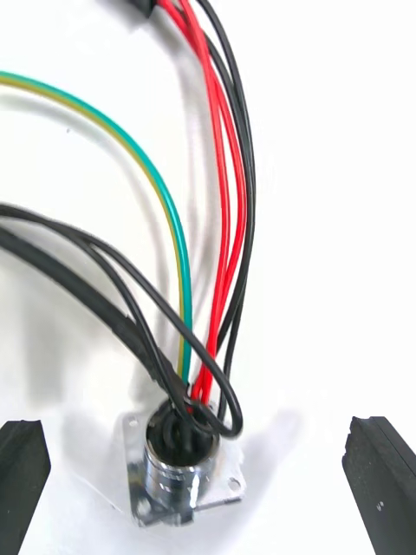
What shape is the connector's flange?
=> The connector's flange is roughly square.
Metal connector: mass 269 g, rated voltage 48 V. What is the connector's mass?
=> The connector's mass is 269 g.
How far does the camera sit from the socket located at <181, 473> in cm? Format: JSON
=> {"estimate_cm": 8.9}
How far from the camera would you say the point at <328, 330> is in cm? Format: JSON
=> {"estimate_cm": 11.4}
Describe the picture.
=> A metal connector with a flange sits on a white surface between two dark gripper fingers, with red, black and green-yellow wires coming out of it.
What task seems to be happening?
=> The gripper seems to be about to grasp or handle a wired metal connector.
